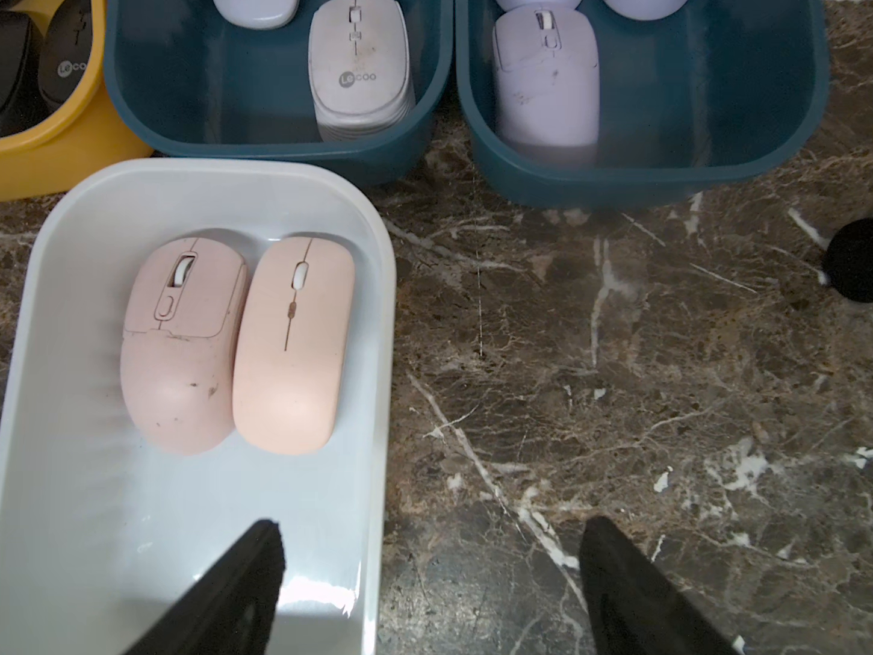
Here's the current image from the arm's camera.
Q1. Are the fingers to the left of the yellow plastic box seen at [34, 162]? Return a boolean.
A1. false

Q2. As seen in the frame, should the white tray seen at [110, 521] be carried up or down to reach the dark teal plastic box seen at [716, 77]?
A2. up

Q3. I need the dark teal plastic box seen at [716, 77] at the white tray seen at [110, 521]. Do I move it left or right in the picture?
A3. left

